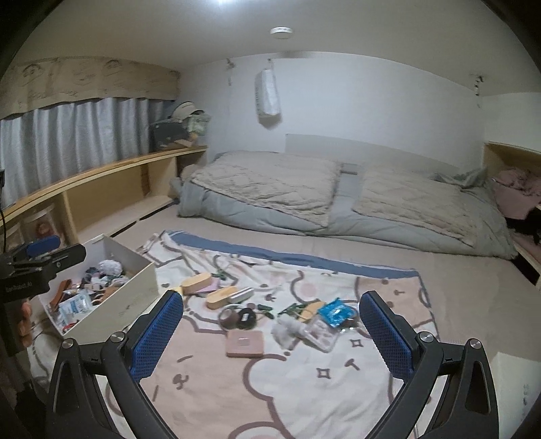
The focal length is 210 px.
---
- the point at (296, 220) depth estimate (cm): 88
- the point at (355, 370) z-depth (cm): 32
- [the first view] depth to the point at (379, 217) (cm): 82
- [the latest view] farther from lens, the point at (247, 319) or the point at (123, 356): point at (247, 319)
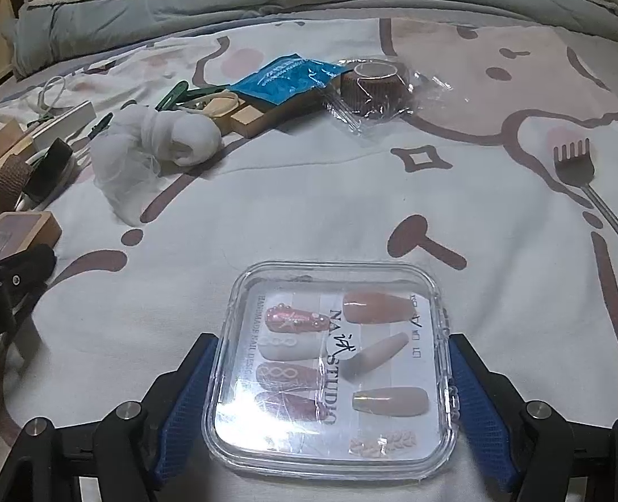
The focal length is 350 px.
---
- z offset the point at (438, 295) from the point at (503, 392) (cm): 4
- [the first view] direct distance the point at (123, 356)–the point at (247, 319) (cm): 39
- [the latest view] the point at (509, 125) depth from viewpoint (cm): 19
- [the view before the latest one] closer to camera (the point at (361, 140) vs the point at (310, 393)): point at (310, 393)
